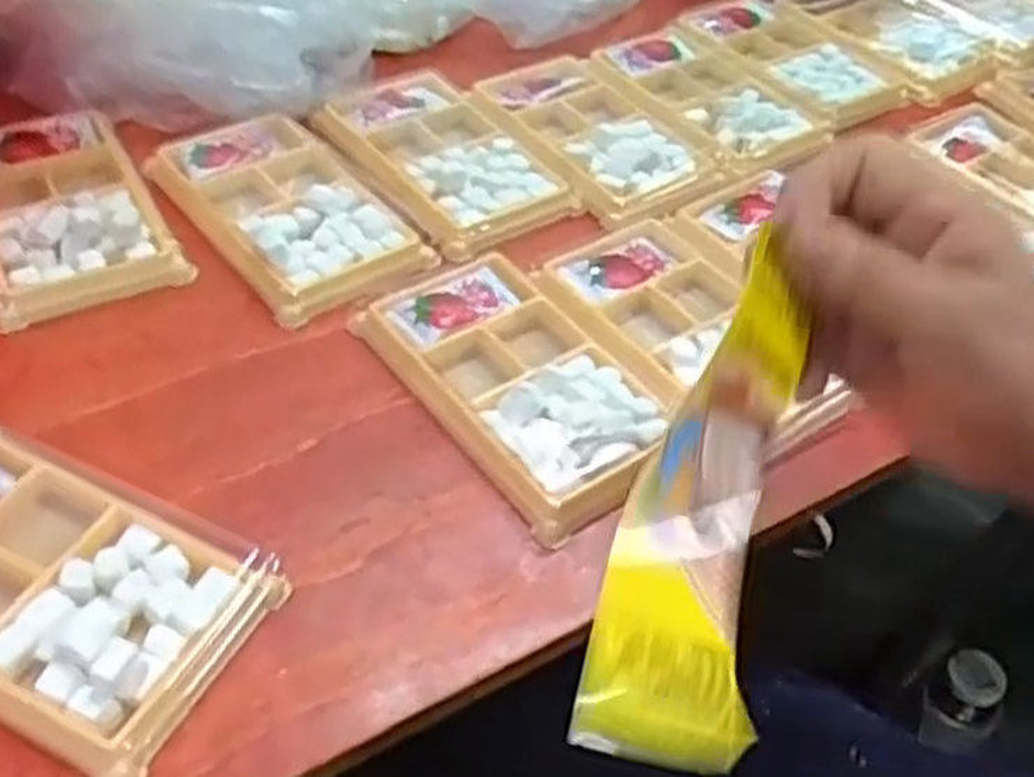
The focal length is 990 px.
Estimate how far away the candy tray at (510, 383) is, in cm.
39.6
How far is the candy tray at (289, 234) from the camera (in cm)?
45.7
